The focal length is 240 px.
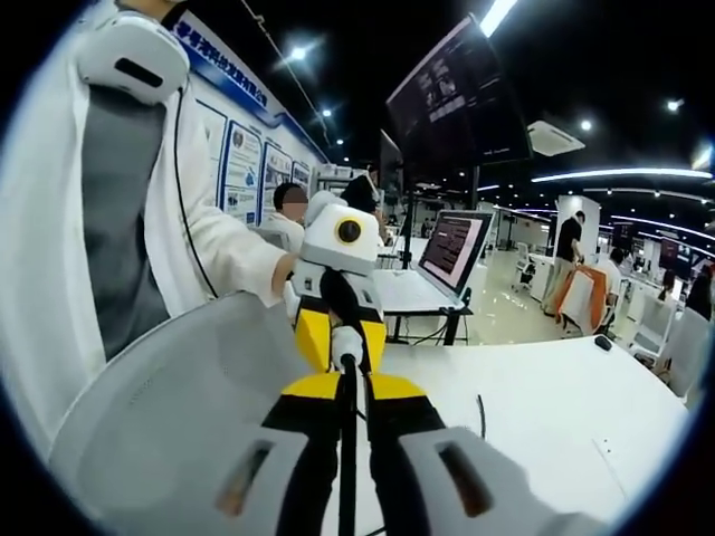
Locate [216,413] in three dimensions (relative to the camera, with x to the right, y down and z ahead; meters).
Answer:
(-0.171, 0.176, 0.208)

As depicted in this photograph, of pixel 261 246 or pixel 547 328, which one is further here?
pixel 547 328

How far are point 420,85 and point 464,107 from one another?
0.654ft

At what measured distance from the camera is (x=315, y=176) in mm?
4170

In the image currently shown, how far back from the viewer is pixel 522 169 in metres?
3.771

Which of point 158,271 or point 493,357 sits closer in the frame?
point 158,271

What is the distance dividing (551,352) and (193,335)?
0.903 meters

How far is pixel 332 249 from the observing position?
225 millimetres

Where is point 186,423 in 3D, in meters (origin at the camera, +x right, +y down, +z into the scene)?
(-0.186, 0.169, 0.162)

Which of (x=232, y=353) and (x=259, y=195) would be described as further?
(x=259, y=195)

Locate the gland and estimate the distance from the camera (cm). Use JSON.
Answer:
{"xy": [345, 345], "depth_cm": 14.6}

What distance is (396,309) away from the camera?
1.694 feet

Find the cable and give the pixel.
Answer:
(348, 447)

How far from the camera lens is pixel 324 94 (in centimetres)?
258.7

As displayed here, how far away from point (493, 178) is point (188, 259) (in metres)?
5.472

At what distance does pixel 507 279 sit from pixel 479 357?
4807 mm

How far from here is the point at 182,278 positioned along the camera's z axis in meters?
0.245

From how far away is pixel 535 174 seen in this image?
3.612 m

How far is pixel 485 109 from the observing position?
1.202 ft
